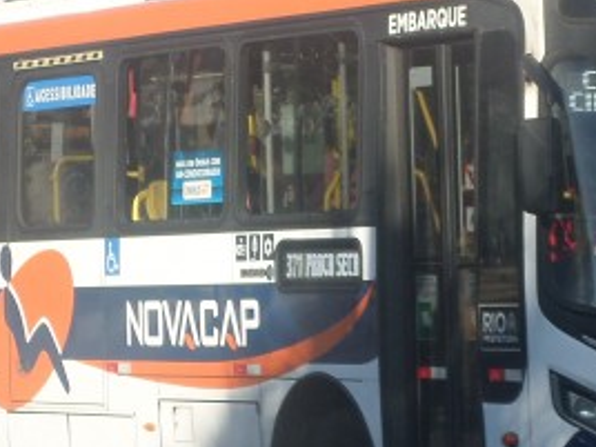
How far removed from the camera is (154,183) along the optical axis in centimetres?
1488

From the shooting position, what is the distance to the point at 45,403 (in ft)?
51.8

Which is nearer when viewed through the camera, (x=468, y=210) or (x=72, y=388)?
(x=468, y=210)

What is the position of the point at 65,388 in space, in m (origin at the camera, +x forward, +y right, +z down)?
(15.59, -1.35, 0.96)

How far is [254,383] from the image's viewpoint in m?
14.0

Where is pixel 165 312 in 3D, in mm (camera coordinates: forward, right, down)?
(14699, -728, 489)

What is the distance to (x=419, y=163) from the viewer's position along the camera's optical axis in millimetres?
12891

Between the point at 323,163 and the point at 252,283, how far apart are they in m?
0.88

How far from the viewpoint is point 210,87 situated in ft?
47.4

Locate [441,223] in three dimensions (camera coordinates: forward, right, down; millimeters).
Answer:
(12736, 684, 0)

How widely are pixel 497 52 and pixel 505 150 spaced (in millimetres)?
467

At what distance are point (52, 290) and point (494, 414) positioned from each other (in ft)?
13.8

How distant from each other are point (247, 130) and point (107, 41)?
1650 millimetres

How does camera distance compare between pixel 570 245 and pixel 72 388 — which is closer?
pixel 570 245

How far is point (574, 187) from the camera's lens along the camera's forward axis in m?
12.0

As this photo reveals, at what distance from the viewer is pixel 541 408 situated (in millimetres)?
12017

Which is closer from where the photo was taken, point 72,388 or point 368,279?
point 368,279

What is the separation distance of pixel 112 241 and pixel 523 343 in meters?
3.72

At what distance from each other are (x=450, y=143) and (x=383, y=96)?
1.88 feet

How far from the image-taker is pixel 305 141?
13655mm

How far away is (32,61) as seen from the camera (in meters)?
16.2
